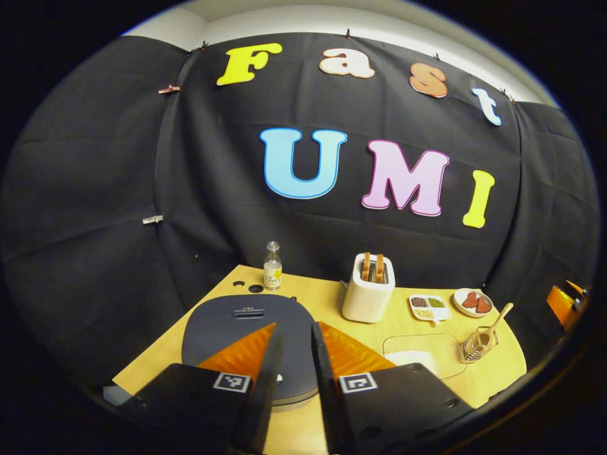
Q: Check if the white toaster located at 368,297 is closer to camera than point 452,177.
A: Yep
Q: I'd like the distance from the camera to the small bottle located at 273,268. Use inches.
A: It's about 26.6in away.
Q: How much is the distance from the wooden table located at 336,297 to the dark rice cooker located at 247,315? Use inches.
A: ~17.2in
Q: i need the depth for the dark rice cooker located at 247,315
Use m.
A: That's 0.308m.
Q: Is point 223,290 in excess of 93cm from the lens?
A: Nope
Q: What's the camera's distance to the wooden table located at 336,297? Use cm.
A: That's 67.2cm.
